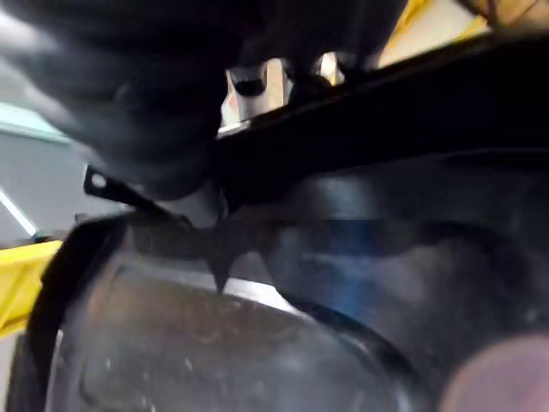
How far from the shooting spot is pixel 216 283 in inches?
4.81

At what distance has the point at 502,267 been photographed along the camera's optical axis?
9.2cm

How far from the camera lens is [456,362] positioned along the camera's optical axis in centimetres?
10.4

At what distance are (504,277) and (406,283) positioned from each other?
1.38 inches

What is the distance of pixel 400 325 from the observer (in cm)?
10.0

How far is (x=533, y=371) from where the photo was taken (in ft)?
0.298

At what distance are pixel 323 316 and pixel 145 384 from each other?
0.127 m

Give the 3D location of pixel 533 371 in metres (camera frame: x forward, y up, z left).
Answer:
(0.091, -0.051, -0.092)

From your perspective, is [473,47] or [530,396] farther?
[530,396]

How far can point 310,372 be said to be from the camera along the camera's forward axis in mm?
123

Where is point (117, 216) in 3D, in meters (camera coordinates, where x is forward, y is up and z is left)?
(0.163, 0.002, 0.086)

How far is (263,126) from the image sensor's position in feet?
0.304

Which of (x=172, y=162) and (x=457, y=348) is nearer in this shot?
(x=172, y=162)

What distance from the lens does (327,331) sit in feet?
0.369

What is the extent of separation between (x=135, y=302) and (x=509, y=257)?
0.637 feet

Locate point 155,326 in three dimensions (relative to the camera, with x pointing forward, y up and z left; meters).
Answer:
(0.171, -0.067, 0.066)

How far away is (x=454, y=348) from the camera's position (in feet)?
0.349

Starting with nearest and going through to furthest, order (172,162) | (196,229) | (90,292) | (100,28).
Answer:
(100,28)
(172,162)
(196,229)
(90,292)

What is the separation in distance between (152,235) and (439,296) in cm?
13.6

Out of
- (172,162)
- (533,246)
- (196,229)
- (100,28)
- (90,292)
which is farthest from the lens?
(90,292)

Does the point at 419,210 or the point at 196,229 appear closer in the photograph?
the point at 419,210

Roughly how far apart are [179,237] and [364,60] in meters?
0.103

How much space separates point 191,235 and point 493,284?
12.3cm
